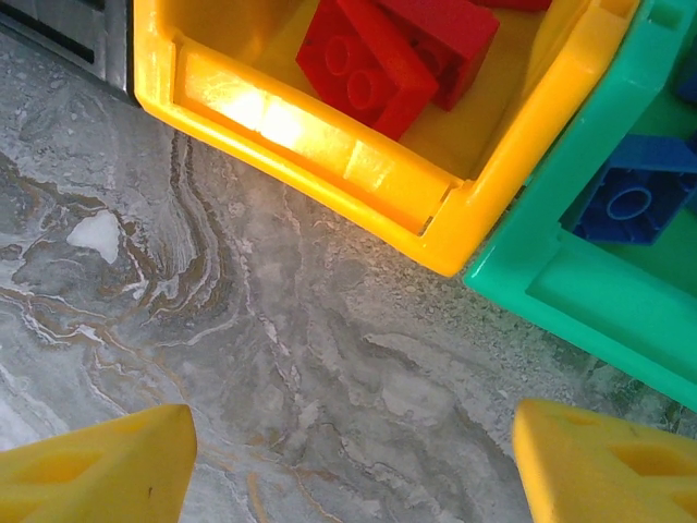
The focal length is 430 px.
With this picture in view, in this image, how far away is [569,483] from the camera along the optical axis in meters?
0.072

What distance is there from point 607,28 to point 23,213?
0.200 meters

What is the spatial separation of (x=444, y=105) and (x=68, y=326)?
0.539ft

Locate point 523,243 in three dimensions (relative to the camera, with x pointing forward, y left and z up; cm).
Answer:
(11.2, -4.6, 0.5)

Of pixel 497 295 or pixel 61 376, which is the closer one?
pixel 497 295

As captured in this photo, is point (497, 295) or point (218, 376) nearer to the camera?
point (497, 295)

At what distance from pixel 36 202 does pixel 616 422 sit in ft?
0.658

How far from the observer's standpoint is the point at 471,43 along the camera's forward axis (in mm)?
141

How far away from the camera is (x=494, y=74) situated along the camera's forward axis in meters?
0.173

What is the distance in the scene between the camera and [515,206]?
0.358ft

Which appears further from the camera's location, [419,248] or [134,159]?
[134,159]

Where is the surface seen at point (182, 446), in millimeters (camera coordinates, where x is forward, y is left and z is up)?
(88, 35, -39)

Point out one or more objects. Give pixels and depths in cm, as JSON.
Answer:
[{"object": "yellow bin", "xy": [305, 142], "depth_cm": 12.7}, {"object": "blue lego", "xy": [632, 202], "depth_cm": 13.9}, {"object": "green bin", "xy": [566, 283], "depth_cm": 11.5}]

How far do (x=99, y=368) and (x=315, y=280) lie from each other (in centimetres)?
8.3

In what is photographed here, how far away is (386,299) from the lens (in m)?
0.156

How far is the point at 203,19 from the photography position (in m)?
0.134

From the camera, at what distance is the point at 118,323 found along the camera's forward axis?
0.154 meters

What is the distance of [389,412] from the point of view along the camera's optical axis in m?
0.147
